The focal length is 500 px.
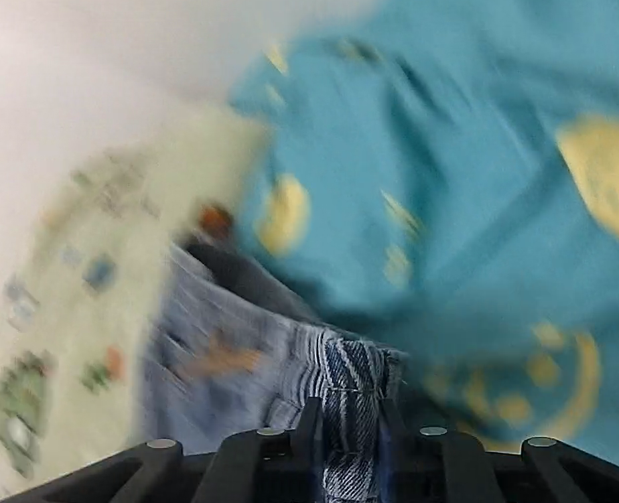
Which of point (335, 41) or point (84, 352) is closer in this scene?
point (335, 41)

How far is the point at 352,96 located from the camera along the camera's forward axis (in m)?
0.36

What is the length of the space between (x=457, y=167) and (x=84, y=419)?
0.51m

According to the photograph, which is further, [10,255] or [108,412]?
[10,255]

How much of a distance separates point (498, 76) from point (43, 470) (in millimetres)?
666

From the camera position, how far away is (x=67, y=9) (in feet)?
2.37

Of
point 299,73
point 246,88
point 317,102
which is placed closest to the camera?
point 317,102

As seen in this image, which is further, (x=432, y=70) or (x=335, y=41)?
(x=335, y=41)

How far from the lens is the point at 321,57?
0.48 metres

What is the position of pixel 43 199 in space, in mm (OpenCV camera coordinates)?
(-601, -126, 1011)

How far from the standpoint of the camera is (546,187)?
0.585 feet

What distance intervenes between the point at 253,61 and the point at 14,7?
52.7 centimetres

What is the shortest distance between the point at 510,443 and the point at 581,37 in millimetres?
149

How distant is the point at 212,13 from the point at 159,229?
0.32 meters

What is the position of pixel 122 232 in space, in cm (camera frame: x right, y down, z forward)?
(-25.0, -2.9, 63.8)

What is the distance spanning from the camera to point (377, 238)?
0.28 meters

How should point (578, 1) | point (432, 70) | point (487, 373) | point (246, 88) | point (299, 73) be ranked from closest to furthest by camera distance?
point (578, 1)
point (487, 373)
point (432, 70)
point (299, 73)
point (246, 88)

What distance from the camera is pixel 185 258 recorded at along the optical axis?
33.1 centimetres

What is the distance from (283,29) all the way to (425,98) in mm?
405

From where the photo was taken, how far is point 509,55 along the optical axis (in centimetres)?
19.0

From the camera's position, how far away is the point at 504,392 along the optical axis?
17.4cm

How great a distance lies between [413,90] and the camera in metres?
0.26

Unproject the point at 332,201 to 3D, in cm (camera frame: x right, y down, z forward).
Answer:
(1.5, -3.3, 33.5)
